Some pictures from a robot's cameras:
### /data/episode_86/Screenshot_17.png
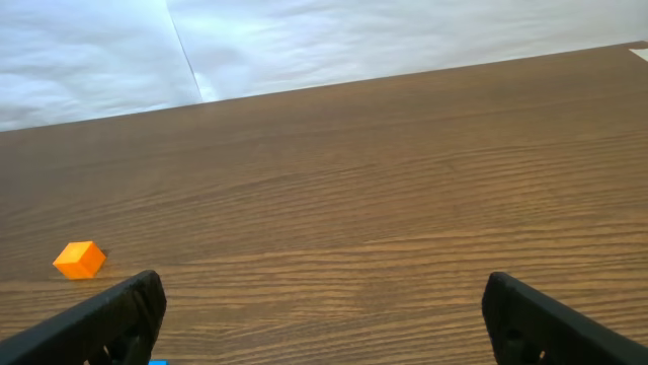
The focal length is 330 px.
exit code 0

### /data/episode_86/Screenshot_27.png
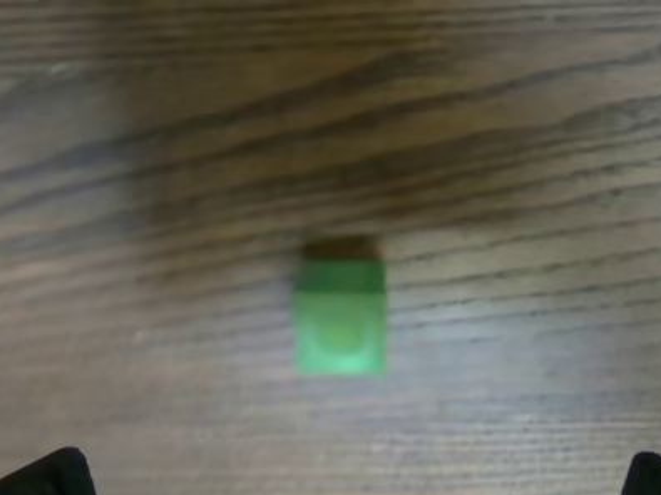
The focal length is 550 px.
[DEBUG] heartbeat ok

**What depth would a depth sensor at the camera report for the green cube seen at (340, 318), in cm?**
15.1cm or so.

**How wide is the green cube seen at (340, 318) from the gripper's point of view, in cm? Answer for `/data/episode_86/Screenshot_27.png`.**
I'd put it at 2.5cm.

